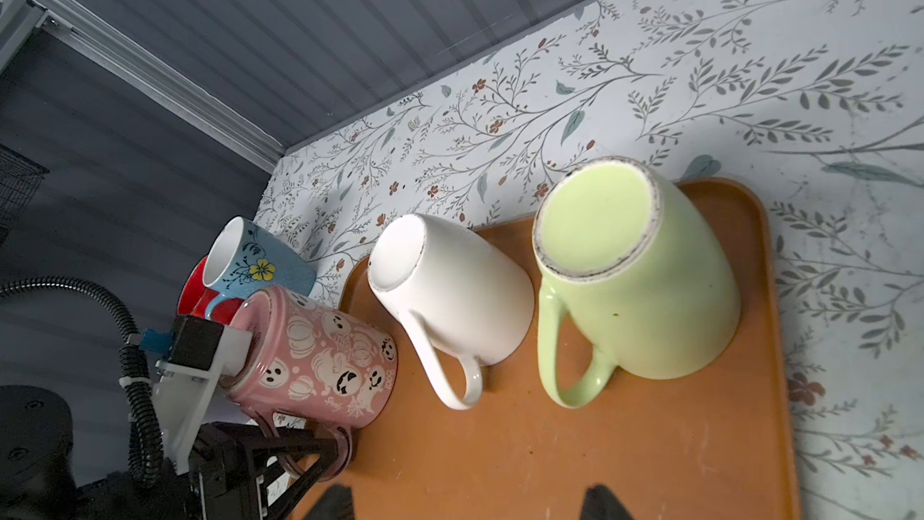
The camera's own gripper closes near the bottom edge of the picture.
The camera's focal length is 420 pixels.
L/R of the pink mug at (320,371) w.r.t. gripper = left
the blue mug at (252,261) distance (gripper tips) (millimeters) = 441
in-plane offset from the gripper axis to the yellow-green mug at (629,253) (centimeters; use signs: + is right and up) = [6.0, 2.1]
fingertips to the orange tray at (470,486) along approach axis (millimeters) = 130
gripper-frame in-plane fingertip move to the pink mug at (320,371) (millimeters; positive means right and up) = [-117, -120]
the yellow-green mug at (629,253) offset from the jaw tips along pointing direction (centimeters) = 8.6
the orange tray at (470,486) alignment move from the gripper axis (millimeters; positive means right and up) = [-2, -160]
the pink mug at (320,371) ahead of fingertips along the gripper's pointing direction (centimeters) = 19.1
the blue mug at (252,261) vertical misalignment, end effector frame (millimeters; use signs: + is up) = -111
